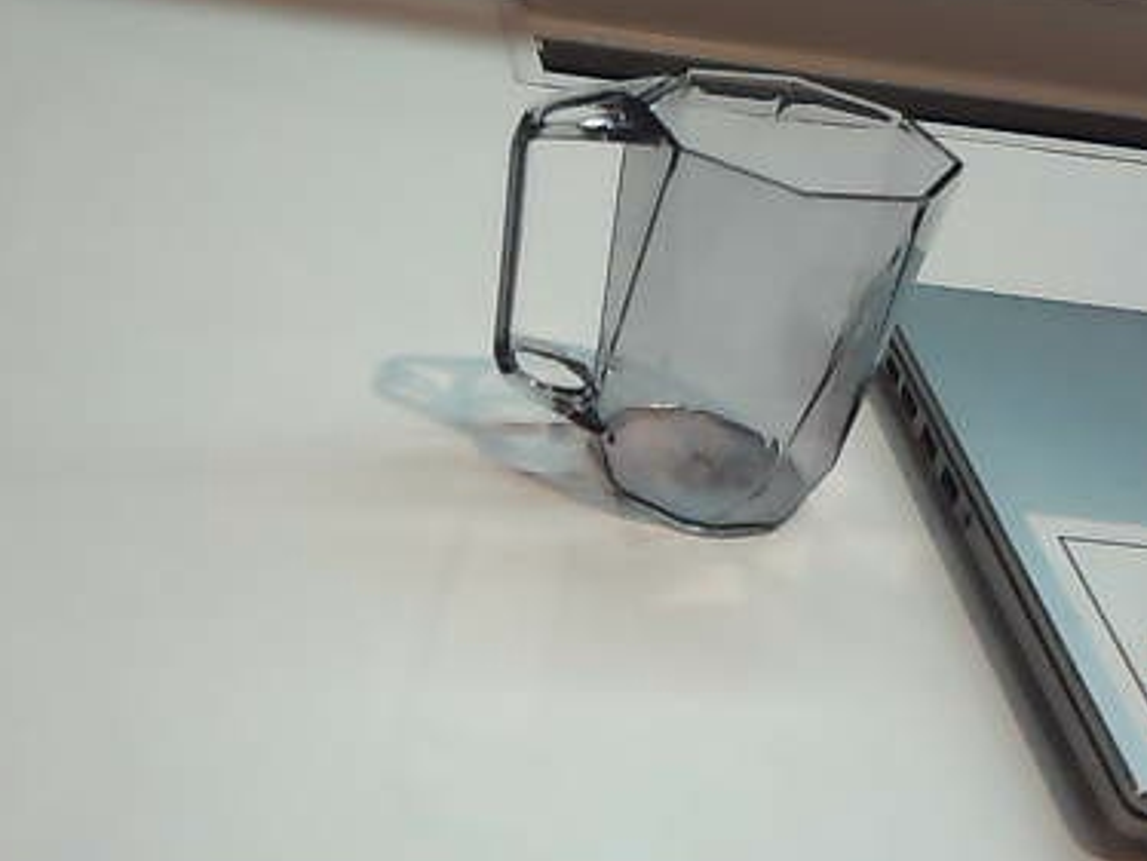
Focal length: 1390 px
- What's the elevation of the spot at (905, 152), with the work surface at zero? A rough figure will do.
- It's 10 cm up.
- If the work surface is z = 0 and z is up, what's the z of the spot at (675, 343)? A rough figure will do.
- It's 6 cm up.
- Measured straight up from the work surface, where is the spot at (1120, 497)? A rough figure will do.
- It's 2 cm up.
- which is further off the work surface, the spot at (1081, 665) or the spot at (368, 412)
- It's the spot at (1081, 665).
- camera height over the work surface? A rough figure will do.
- It's 22 cm up.
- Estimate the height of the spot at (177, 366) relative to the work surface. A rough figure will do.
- It's 0 cm up.
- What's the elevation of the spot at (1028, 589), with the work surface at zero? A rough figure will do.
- It's 2 cm up.
